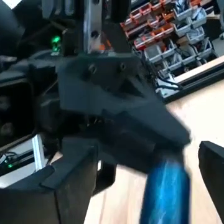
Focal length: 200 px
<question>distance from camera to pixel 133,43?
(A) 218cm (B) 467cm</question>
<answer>A</answer>
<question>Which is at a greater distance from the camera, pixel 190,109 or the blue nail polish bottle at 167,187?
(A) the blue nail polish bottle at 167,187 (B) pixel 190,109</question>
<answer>B</answer>
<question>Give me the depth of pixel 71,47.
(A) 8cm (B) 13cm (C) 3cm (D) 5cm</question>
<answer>B</answer>
